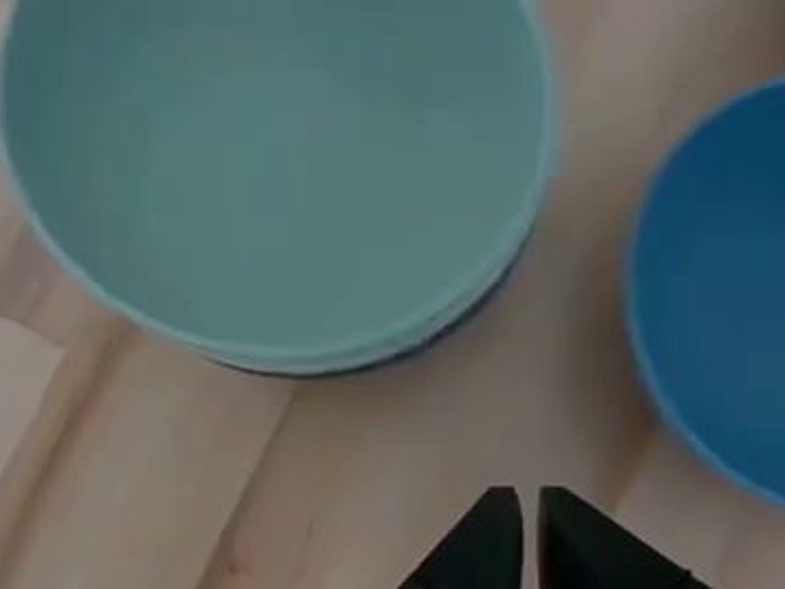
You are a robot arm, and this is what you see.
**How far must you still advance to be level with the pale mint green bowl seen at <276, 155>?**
15.9 cm.

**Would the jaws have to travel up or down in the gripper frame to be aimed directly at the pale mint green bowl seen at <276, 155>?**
Up.

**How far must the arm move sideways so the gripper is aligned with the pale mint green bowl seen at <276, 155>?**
Left by 7.6 cm.

